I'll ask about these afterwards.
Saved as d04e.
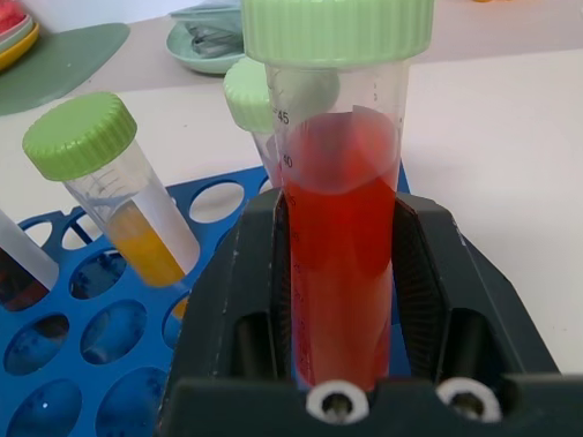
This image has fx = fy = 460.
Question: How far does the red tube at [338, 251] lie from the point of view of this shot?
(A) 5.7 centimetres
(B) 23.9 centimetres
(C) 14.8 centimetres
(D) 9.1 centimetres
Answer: D

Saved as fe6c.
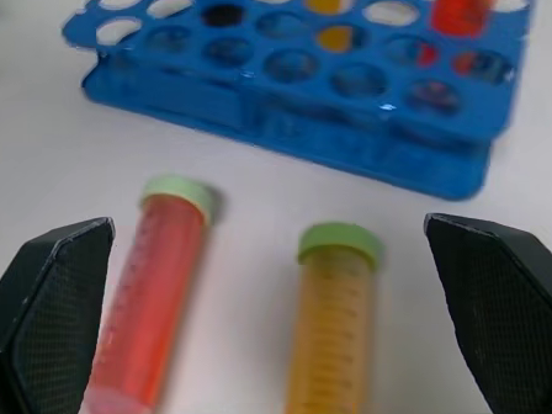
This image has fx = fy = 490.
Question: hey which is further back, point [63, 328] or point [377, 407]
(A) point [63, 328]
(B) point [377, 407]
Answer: B

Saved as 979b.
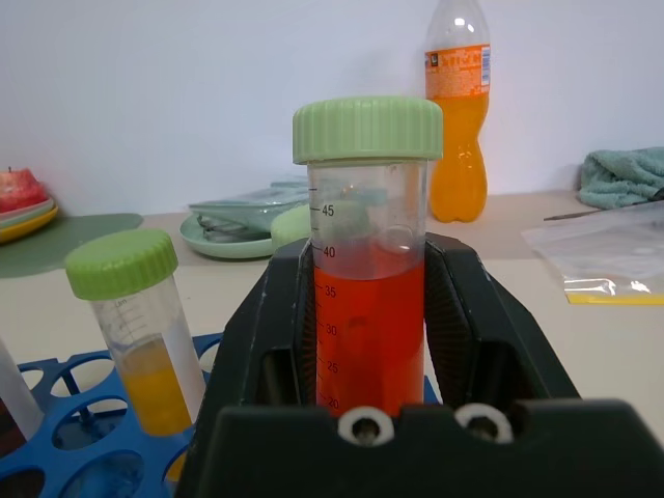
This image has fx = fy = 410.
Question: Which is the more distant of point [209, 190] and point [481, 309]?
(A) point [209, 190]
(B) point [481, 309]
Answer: A

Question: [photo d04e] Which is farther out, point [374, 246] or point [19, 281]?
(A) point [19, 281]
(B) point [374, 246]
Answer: A

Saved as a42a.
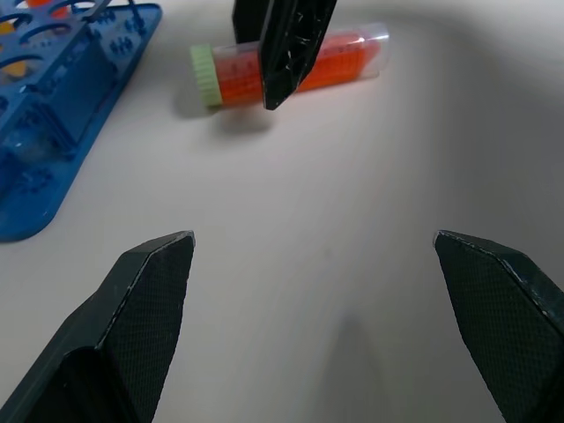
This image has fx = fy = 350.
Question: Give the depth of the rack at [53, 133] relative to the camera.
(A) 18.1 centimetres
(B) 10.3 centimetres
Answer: A

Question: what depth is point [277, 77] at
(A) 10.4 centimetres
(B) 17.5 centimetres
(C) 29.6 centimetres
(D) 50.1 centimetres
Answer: B

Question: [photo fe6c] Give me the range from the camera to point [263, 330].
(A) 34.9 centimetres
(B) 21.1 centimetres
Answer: B

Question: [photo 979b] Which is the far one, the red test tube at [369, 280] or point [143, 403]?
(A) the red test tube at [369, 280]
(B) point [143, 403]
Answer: B

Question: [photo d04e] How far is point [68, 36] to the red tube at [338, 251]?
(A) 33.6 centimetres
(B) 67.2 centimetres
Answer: B

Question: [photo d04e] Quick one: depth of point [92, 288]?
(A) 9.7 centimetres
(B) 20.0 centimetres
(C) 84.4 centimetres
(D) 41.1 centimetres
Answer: B

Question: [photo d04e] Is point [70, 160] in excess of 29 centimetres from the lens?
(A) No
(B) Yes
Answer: A

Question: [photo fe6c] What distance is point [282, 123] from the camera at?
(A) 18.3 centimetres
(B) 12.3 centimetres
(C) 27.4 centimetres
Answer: C

